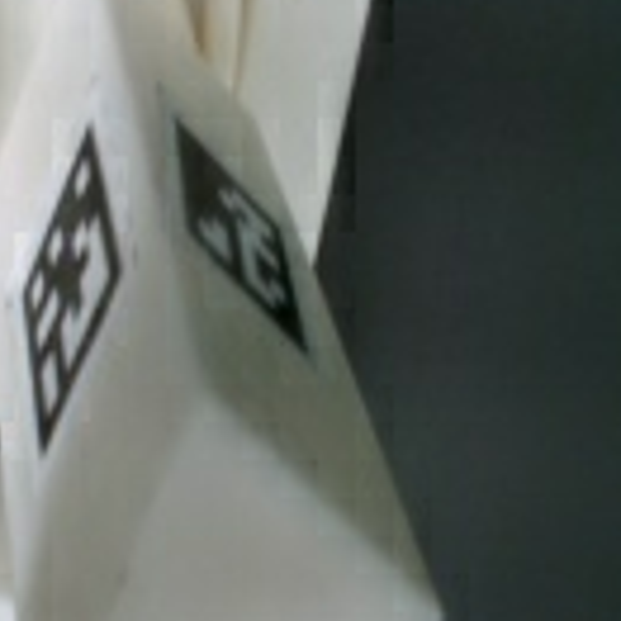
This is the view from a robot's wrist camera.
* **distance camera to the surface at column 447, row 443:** 0.209 meters
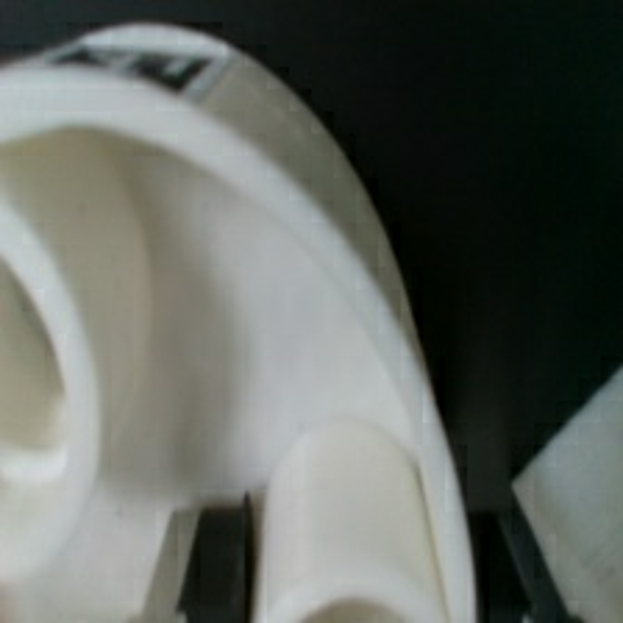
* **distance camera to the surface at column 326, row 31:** 0.073 meters
